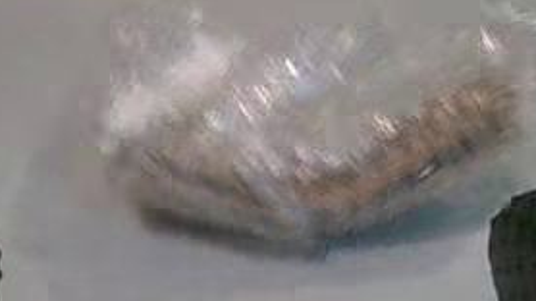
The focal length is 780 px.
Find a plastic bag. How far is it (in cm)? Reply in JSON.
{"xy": [301, 137], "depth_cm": 19.0}
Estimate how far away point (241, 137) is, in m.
0.191
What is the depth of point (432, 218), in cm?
21.1
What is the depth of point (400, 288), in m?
0.191
